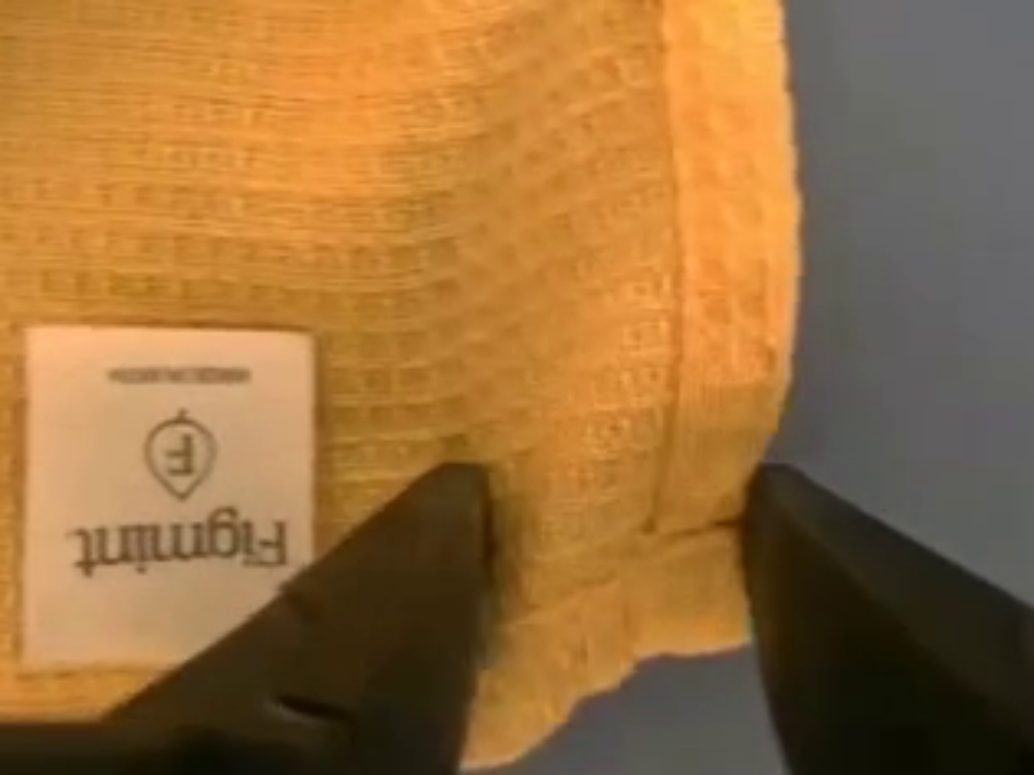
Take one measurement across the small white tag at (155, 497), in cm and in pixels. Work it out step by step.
Physical size ≈ 2.6 cm
Opposite edges: (25, 496), (314, 500)
Size in the image = √((314 − 25)² + (500 − 496)²) = 289 px
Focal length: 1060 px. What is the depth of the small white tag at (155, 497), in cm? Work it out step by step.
Distance from the camera = focal length × physical size ÷ size in the image = 1060 × 2.6 ÷ 289 = 9.5 cm
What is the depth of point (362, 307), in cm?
10.0
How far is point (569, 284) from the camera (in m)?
0.10
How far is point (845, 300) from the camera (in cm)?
10.5
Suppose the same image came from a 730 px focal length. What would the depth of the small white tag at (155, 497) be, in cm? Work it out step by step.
Distance from the camera = focal length × physical size ÷ size in the image = 730 × 2.6 ÷ 289 = 6.6 cm
